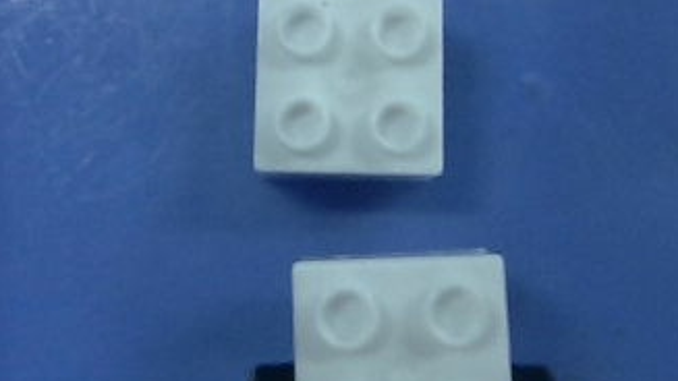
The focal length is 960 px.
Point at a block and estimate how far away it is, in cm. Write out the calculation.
Location: (401, 338)
Opposite edges: (295, 372), (508, 364)
Apparent span = √((508 - 295)² + (372 - 364)²) = 213 px
True span ≈ 3.2 cm
Depth = focal length · true span / apparent span = 960 · 3.2 / 213 = 14.4 cm
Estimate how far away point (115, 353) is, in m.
0.172
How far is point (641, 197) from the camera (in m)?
0.178
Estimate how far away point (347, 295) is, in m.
0.143
